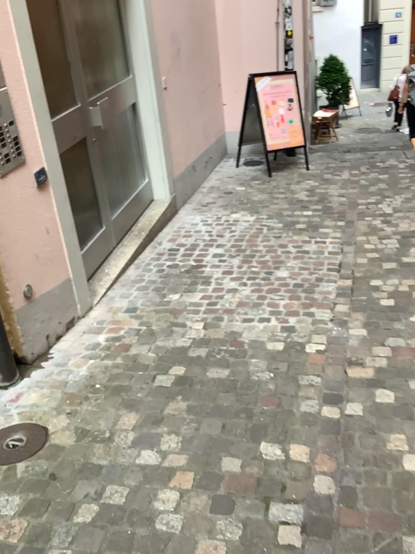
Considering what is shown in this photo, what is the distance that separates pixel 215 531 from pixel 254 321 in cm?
159

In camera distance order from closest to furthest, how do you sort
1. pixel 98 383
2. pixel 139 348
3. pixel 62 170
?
pixel 98 383 < pixel 139 348 < pixel 62 170

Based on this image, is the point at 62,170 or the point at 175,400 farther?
the point at 62,170

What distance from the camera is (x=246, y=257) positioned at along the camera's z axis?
4.37 meters

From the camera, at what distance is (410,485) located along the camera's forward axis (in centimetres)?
204

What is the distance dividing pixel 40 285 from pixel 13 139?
77cm

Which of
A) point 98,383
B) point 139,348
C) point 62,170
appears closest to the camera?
point 98,383

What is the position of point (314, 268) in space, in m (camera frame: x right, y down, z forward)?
(0.75, -0.06, 4.06)

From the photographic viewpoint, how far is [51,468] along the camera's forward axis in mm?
2247

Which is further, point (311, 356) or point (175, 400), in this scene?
point (311, 356)

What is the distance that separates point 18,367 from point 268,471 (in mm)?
1423

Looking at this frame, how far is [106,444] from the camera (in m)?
2.37

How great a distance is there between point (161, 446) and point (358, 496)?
2.52ft

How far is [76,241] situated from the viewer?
3924mm

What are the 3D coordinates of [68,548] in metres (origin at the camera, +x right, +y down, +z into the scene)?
(-0.44, 0.85, 1.89)

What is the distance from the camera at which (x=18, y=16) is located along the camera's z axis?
2.83m

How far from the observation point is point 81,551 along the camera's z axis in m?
1.88

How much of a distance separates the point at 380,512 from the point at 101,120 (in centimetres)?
341

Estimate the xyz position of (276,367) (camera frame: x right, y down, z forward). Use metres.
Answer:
(0.34, 0.44, 2.87)

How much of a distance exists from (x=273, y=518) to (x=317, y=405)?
26.7 inches

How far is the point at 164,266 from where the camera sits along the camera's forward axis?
4319mm

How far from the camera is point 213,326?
3.35m
